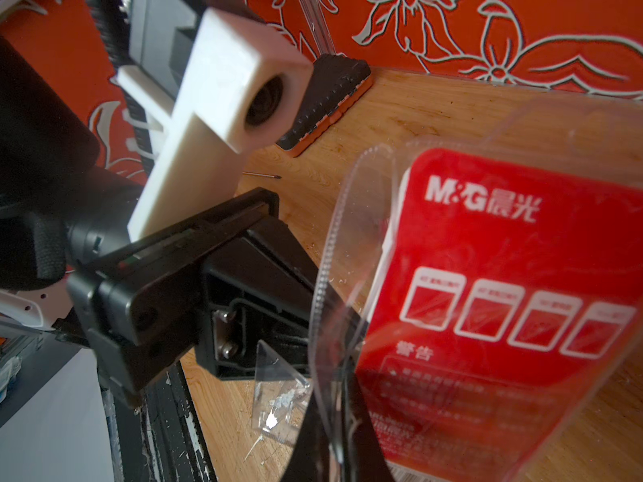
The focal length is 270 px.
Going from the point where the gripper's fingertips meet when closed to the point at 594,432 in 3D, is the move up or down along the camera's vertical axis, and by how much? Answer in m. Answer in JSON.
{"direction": "down", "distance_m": 0.105}

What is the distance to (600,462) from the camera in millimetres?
213

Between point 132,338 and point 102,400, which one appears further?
point 102,400

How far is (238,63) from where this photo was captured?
0.08 m

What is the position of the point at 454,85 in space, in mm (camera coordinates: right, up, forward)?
(266, 290, 519)

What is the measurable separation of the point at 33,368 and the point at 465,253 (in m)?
0.90

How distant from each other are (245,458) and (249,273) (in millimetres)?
333

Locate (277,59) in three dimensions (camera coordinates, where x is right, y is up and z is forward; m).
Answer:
(-0.013, 0.052, 0.082)

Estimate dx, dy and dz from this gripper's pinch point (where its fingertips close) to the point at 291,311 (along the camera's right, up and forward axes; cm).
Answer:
(-1.7, 2.3, 1.1)

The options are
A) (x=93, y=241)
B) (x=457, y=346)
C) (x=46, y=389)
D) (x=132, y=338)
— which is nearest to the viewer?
(x=457, y=346)

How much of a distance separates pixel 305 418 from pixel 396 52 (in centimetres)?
74.2

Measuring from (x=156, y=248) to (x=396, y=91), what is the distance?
2.041 ft

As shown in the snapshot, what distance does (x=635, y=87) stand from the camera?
1.155 feet

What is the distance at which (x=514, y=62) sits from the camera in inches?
17.67

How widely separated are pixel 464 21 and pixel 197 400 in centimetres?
73.6

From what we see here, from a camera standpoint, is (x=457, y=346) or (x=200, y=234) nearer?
(x=457, y=346)

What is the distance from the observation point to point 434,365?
3.16 inches

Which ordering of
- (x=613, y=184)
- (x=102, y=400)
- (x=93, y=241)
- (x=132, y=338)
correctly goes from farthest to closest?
(x=102, y=400) → (x=93, y=241) → (x=132, y=338) → (x=613, y=184)

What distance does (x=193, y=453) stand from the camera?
0.37 m

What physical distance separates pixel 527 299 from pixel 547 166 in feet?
0.10

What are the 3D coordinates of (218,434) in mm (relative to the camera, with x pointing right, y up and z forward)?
(-135, -237, 370)

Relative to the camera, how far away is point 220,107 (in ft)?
0.28

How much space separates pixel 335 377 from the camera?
0.08m

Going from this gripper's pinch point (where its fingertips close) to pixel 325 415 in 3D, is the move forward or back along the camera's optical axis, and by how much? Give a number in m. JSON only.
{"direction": "back", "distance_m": 0.021}

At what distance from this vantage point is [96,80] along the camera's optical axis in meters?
0.57

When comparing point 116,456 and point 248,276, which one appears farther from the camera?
point 116,456

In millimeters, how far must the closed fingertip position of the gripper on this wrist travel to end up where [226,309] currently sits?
52
